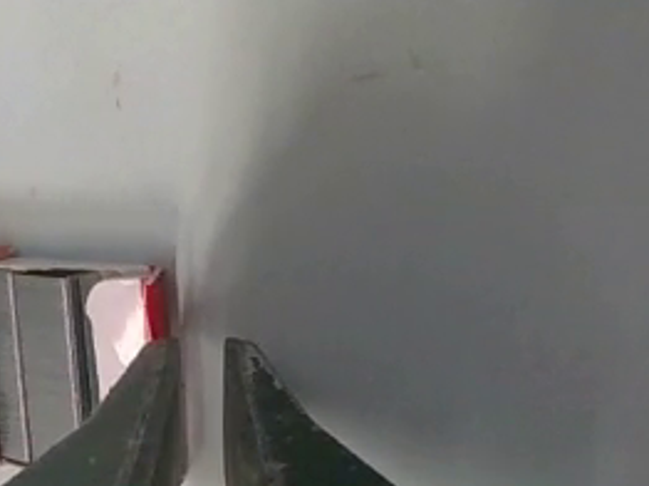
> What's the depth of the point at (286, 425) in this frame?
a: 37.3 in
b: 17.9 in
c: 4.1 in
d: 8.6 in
c
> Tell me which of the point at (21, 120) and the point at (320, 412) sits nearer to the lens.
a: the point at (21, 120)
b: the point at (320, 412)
b
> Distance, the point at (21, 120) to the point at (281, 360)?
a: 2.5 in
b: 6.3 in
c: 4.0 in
a
